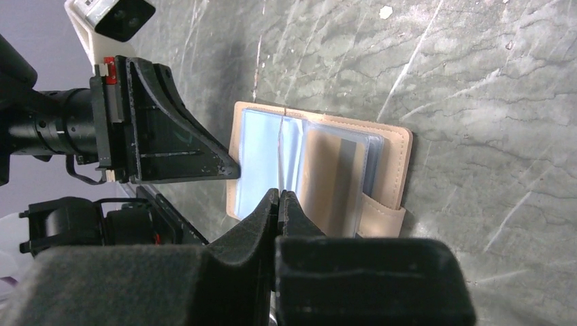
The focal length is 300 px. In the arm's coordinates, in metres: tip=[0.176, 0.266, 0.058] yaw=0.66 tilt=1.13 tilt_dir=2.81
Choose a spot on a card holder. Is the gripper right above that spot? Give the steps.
Card holder: pixel (377, 222)
Going straight down, the gripper lands at: (334, 192)
Error right in the image ~ 0.028 m
Error up in the image ~ -0.013 m
Image right, in the arm's axes = (cos(yaw), sin(yaw)) = (cos(0.66), sin(0.66)) = (0.790, 0.613)
Image up, in the arm's axes = (-sin(yaw), cos(yaw)) = (-0.613, 0.790)
Move = error right * image right + error up * image up = 0.028 * (0.790, 0.613) + (-0.013) * (-0.613, 0.790) = (0.030, 0.007) m
Goal = tip + move = (0.176, 0.266) + (0.030, 0.007) = (0.206, 0.273) m
Length of the move = sqrt(0.030**2 + 0.007**2) = 0.031 m
Lined up (within 0.02 m)? 0.031 >= 0.02, so no
